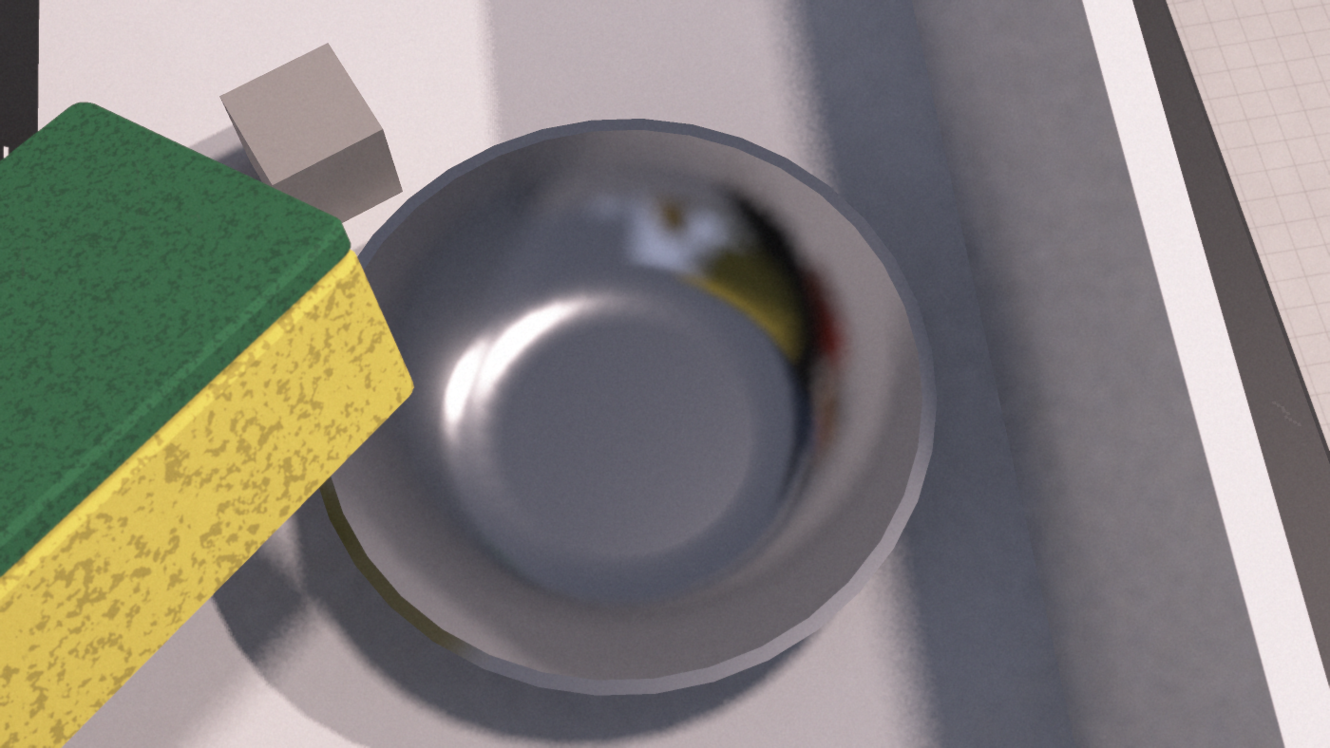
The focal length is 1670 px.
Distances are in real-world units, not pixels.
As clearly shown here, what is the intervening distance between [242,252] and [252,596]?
136mm

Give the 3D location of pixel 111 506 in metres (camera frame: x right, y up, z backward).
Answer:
(-0.078, -0.019, -0.235)

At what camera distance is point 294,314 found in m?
0.251

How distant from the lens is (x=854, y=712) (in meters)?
0.354

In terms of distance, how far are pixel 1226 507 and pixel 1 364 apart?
0.182 meters

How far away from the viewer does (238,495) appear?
0.255 meters

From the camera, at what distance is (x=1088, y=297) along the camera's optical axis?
303 millimetres

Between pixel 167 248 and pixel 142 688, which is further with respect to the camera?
pixel 142 688

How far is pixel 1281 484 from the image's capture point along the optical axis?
376 millimetres

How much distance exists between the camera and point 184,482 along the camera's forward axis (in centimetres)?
24.5

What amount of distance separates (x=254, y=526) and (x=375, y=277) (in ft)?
0.373

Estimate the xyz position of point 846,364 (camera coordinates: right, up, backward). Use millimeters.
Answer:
(40, 2, -370)

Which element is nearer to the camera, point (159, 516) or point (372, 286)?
point (159, 516)

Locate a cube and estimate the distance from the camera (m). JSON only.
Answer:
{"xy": [314, 136], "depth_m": 0.382}

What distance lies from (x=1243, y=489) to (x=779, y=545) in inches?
5.05

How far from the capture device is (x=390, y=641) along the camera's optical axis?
36.2cm

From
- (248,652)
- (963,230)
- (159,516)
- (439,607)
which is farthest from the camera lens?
(963,230)

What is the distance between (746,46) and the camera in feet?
1.391
